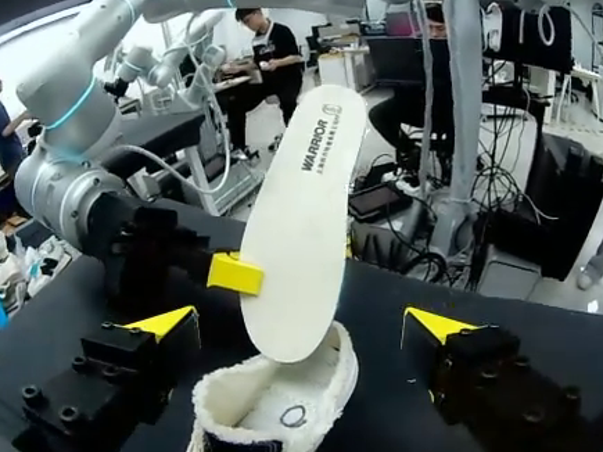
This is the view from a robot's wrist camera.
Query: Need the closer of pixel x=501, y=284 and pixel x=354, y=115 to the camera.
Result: The closer one is pixel x=354, y=115.
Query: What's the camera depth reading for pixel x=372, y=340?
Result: Roughly 29.0 centimeters from the viewpoint.
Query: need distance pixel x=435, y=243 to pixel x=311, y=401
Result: My estimate is 110.4 centimeters.
